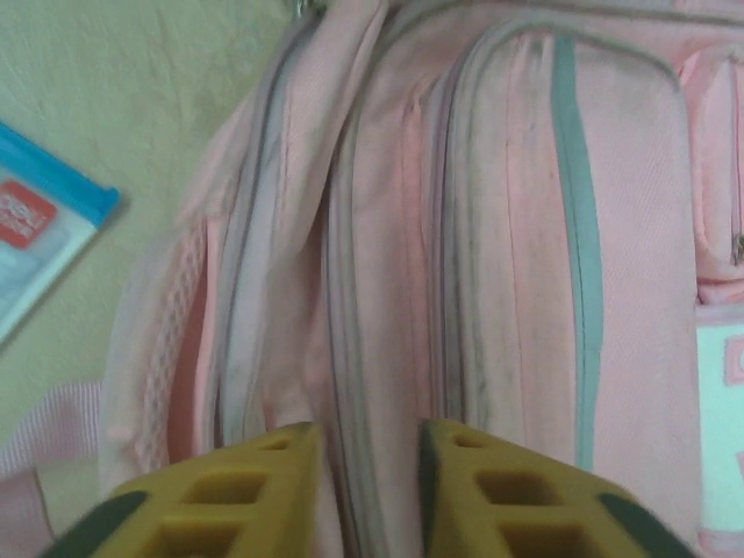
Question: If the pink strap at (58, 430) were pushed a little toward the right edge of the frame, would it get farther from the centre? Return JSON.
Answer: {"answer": "no"}

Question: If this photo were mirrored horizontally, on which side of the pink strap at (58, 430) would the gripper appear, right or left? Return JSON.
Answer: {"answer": "left"}

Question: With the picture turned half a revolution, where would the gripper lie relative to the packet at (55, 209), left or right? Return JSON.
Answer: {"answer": "left"}

